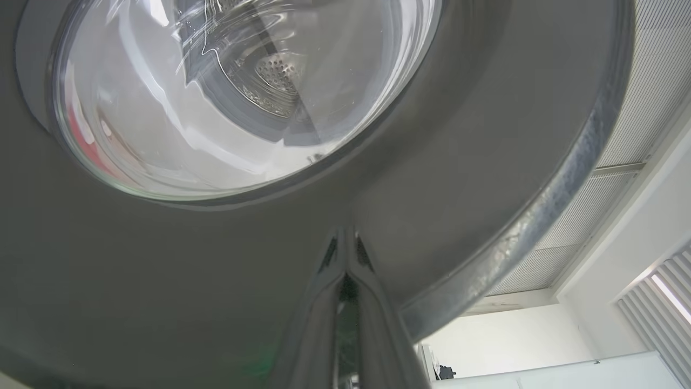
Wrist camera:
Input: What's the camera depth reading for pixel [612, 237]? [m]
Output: approximately 1.88m
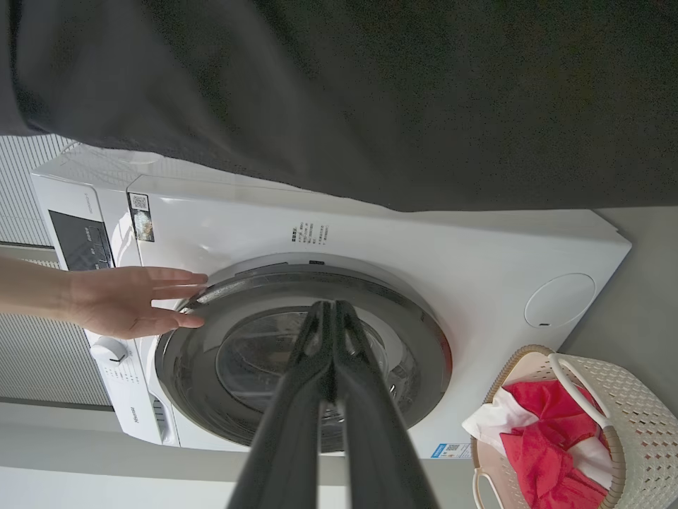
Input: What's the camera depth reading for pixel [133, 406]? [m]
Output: approximately 0.62m
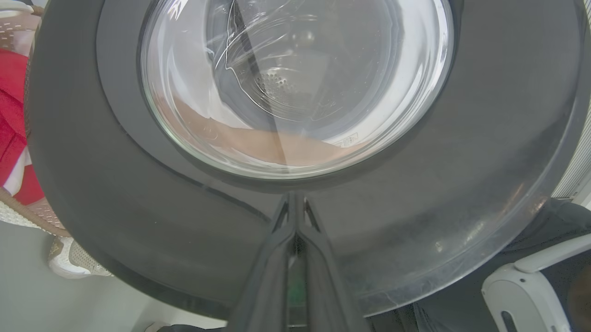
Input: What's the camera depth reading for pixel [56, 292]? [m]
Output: approximately 0.43m
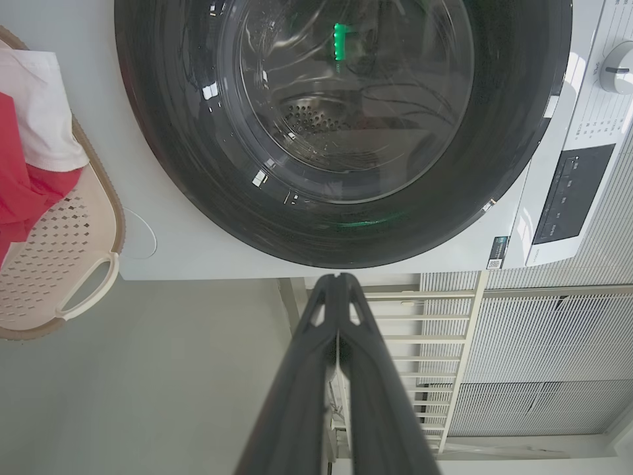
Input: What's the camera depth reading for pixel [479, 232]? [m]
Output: approximately 0.49m
